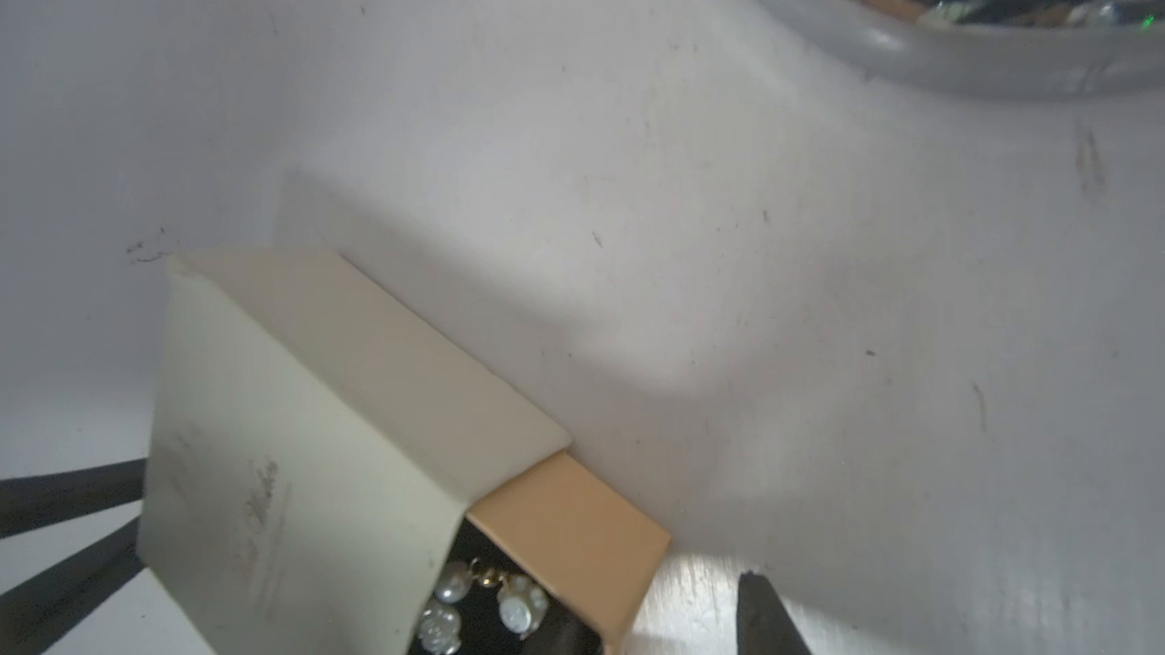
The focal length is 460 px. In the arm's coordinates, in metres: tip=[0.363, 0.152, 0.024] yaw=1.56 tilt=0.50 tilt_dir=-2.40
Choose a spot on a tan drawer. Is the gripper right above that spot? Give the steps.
Tan drawer: at (572, 529)
Going straight down, the gripper lands at: (641, 596)
Error right in the picture ≈ -0.013 m
Error up in the picture ≈ 0.012 m
Picture right, in the arm's axes = (cos(yaw), sin(yaw)) = (cos(1.56), sin(1.56)) = (0.011, 1.000)
Picture up, in the arm's axes = (-sin(yaw), cos(yaw)) = (-1.000, 0.011)
Move = error right × picture right + error up × picture up = -0.013 × (0.011, 1.000) + 0.012 × (-1.000, 0.011) = (-0.012, -0.013) m
Goal = tip + move = (0.363, 0.152) + (-0.012, -0.013) = (0.351, 0.139) m
Distance to move = √((-0.012)² + (-0.013)²) = 0.018 m
Lined up (within 0.02 m)? 0.018 < 0.02, so yes
